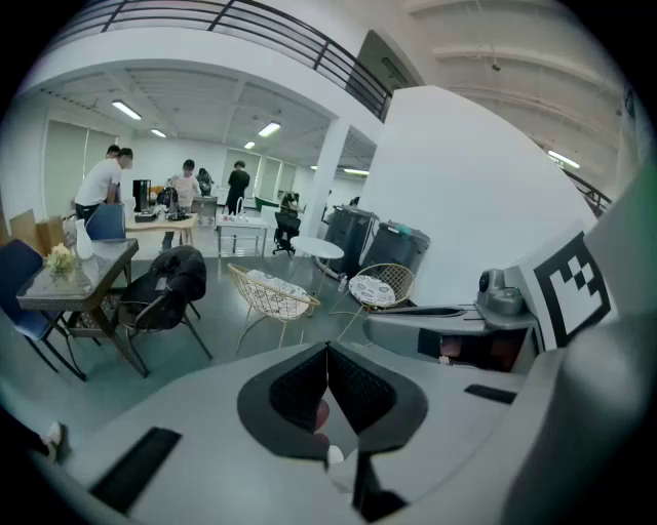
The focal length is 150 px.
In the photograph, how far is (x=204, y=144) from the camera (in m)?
4.031

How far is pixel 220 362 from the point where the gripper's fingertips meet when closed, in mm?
1192

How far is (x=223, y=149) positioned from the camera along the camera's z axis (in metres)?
4.532

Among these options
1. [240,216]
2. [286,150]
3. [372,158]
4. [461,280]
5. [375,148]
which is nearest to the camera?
[461,280]

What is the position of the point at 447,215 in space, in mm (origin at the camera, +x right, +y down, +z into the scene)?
(1541, -618, 1663)

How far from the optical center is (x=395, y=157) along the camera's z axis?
7.110 feet

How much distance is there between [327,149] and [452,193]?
6.192 ft

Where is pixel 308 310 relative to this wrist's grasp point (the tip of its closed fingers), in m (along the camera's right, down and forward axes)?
(-0.200, 0.431, 1.466)

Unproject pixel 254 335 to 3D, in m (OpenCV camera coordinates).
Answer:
(-0.584, 0.579, 1.118)

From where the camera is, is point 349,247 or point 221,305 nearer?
point 221,305

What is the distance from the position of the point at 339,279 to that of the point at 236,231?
5.391 feet

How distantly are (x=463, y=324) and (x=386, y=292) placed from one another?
52.37 inches

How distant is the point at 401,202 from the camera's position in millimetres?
2153

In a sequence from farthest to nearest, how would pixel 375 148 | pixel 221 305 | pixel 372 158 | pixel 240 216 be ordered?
pixel 372 158
pixel 375 148
pixel 240 216
pixel 221 305

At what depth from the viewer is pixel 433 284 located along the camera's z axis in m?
1.827

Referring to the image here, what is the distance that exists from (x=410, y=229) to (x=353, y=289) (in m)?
0.897

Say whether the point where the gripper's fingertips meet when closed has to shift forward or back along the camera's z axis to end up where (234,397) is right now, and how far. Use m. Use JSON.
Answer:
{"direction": "back", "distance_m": 0.064}

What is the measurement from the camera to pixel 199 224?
373.1cm

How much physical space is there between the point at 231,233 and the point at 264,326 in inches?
57.22

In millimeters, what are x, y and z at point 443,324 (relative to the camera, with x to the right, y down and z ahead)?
(88, 46, 97)

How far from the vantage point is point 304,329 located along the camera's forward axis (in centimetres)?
134.3

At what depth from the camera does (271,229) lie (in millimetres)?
4694

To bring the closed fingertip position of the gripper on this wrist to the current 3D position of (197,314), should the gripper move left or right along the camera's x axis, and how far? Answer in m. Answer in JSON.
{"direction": "left", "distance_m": 1.049}

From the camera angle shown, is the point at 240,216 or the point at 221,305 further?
the point at 240,216

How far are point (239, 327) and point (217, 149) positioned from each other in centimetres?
686.8

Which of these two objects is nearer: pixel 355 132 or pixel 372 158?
pixel 355 132

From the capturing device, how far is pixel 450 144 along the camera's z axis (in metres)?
1.464
